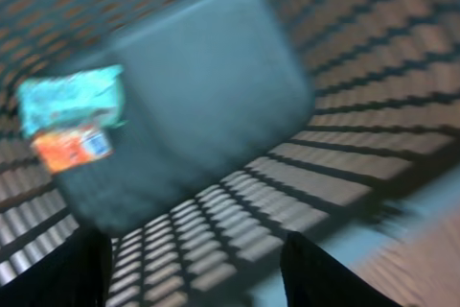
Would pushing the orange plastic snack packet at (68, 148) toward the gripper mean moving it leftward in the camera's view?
no
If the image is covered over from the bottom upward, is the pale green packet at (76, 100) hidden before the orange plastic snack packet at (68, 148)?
no
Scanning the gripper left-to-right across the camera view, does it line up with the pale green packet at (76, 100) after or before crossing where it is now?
before
